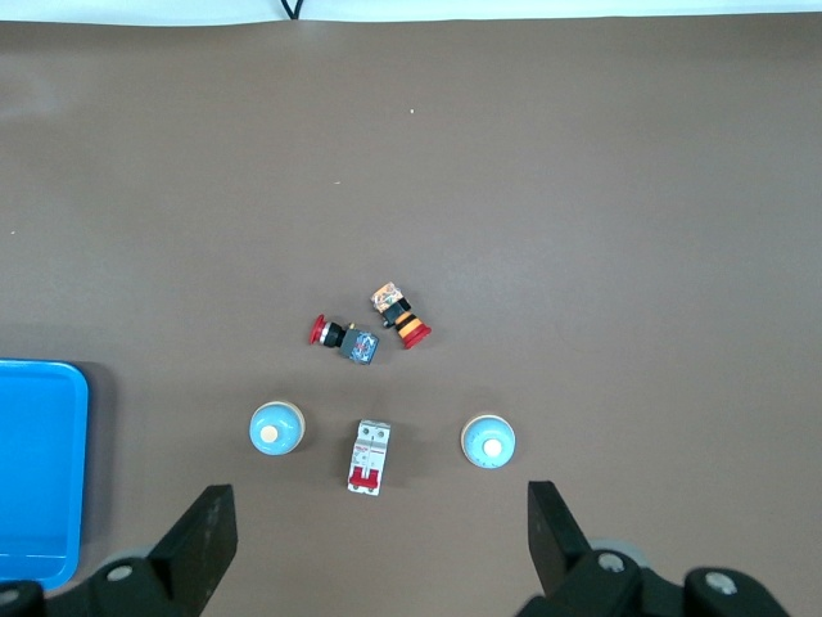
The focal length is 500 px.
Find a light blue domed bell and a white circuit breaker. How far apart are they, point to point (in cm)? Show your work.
Light blue domed bell: at (278, 423), depth ≈ 56.4 cm
White circuit breaker: at (373, 433), depth ≈ 56.4 cm
Offset across the image ≈ 10.9 cm
Depth offset = 56.4 − 56.4 = 0.0 cm
Straight-line distance = √(offset across the image² + depth offset²) = √(10.9² + 0.0²) = 10.9 cm
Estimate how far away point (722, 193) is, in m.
0.614
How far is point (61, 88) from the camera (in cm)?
61.4
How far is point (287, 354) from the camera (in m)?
0.608
